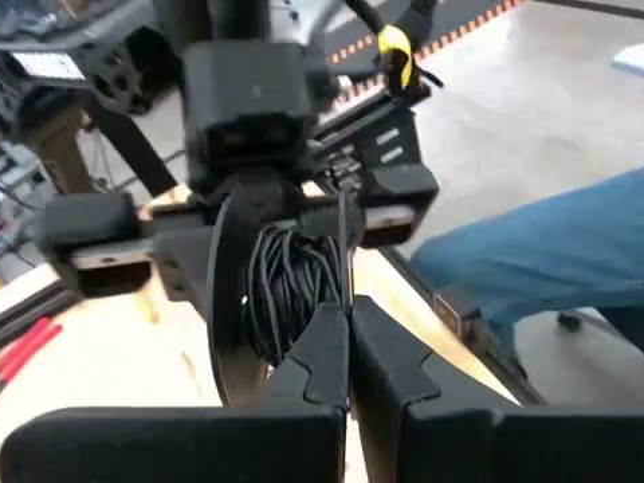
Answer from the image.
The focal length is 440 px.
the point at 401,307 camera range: 54 cm.
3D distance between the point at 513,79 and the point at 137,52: 221 cm.
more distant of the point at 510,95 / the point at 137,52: The point at 510,95.
